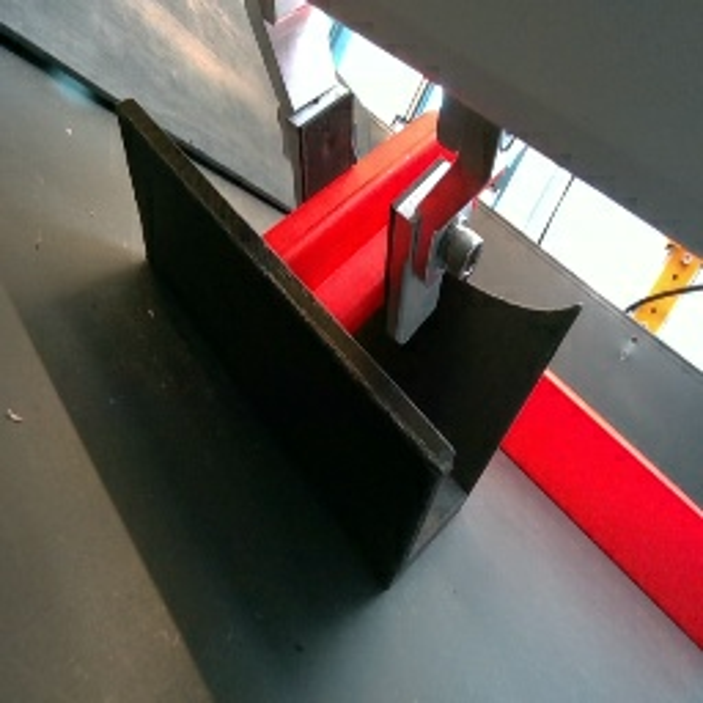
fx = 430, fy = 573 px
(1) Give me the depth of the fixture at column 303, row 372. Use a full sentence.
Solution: The image puts the fixture at column 303, row 372 at a depth of 98 mm.
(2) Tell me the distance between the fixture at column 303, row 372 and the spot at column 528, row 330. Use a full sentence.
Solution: The spot at column 528, row 330 lies at a distance from the fixture at column 303, row 372 of about 100 mm.
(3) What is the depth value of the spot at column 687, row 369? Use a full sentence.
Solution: The spot at column 687, row 369 has a depth from the camera of 493 mm.
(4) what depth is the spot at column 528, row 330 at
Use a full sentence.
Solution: By my estimate, the spot at column 528, row 330 is 159 mm from the camera.
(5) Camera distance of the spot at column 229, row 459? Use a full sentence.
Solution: The spot at column 229, row 459 sits 103 mm from the camera.
